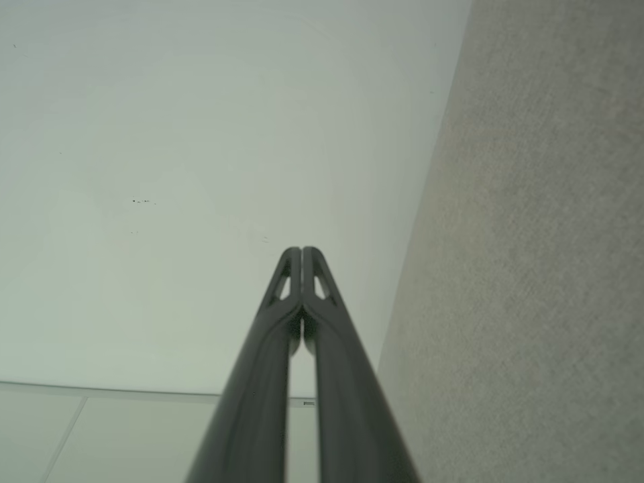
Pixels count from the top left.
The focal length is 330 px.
Is the spot at pixel (78, 221) at less than 900 mm from the camera? Return a boolean.

true

the depth at the spot at pixel (94, 47)?

The camera sees the spot at pixel (94, 47) at a depth of 470 mm.

Who's farther from the camera here, the spot at pixel (345, 202) or the spot at pixel (422, 426)?

Between the spot at pixel (345, 202) and the spot at pixel (422, 426), the greater distance from the camera belongs to the spot at pixel (345, 202).

